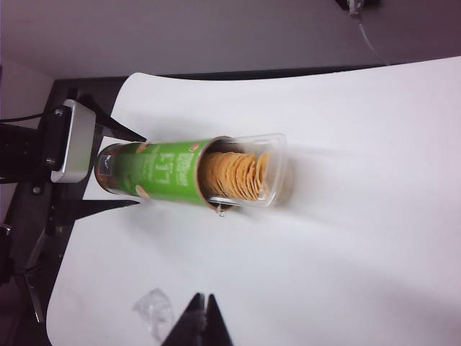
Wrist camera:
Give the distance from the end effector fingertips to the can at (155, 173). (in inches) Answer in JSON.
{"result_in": 9.7}
